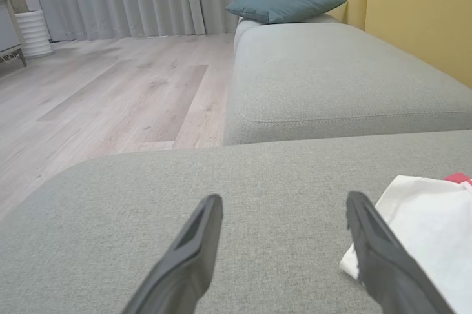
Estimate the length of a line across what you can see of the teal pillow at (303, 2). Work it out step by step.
Physical span ~ 65.9 cm
Endpoints: (226, 7), (346, 0)
Span in pixels = sqrt((346 - 226)**2 + (7 - 0)**2) = 120 px
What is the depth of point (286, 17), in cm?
151.7
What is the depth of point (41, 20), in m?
2.625
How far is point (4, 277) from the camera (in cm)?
25.6
